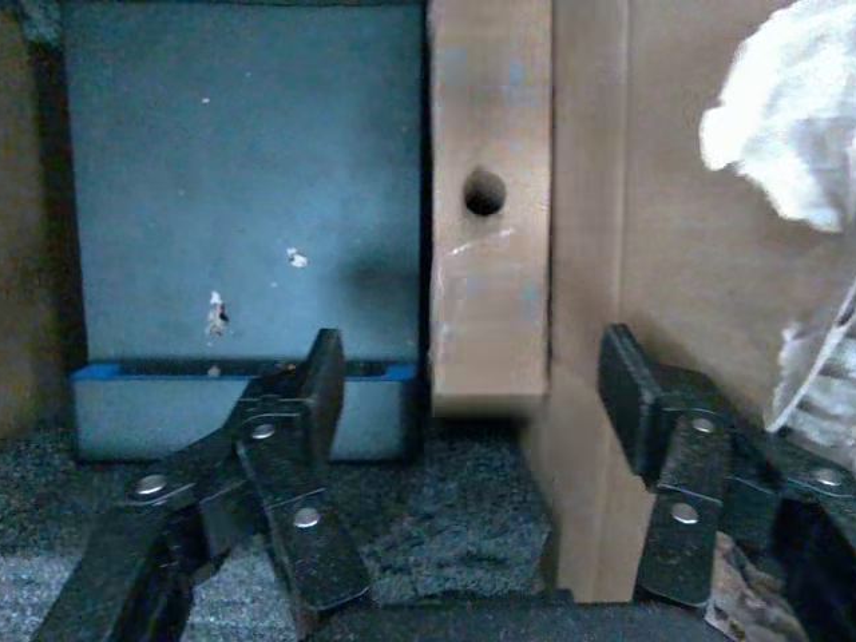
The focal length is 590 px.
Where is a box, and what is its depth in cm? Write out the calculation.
Position in the image: (487, 286)
Endpoints: (432, 208), (550, 208)
Apparent size = 550 - 432 = 118 px
Actual size ~ 4.7 cm
Distance from the camera = focal length * actual size / apparent size = 590 * 4.7 / 118 = 23.5 cm
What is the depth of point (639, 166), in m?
0.166
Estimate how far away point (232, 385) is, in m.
0.276
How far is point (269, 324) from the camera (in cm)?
28.6
